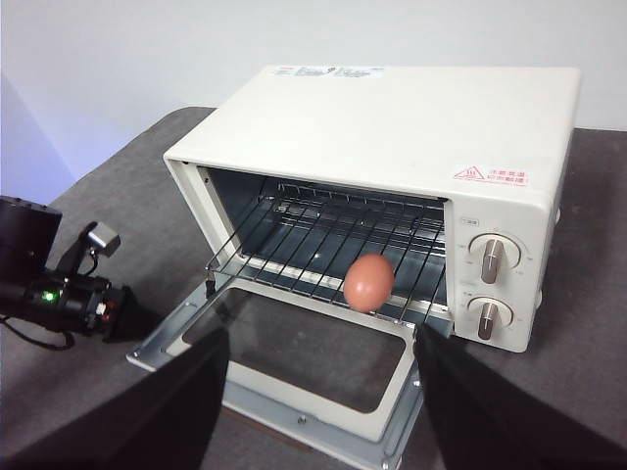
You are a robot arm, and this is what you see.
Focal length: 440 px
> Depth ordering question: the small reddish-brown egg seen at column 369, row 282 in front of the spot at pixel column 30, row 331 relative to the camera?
Yep
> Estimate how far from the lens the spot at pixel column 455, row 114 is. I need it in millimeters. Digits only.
393
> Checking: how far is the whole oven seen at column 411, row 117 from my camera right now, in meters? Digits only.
0.403
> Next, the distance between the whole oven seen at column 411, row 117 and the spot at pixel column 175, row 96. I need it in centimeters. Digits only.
72.0
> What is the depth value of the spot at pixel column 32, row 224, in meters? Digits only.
0.430
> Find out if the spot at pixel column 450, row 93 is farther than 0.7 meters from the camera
Nope
